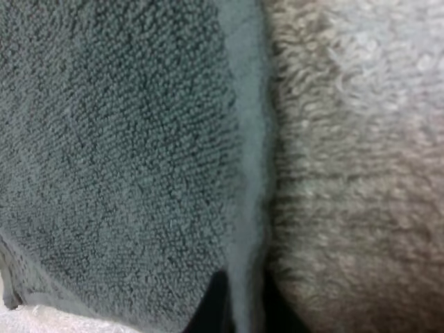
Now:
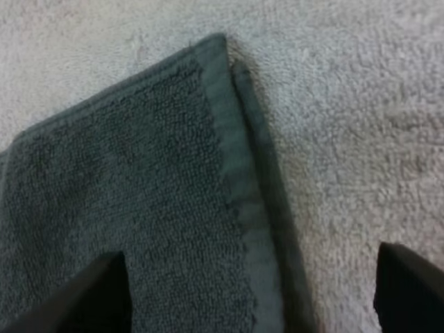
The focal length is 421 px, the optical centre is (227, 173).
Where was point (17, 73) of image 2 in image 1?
out of view
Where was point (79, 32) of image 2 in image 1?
out of view
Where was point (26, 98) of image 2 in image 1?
out of view
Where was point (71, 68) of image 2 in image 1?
out of view
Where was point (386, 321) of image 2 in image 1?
on the gripper
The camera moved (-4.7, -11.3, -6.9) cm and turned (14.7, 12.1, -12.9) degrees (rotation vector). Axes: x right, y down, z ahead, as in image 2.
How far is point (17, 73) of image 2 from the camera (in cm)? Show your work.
In image 1: out of view, so can't triangulate
Depth ≈ 22.1 cm
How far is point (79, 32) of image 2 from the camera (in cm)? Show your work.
In image 1: out of view, so can't triangulate
Depth ≈ 19.8 cm
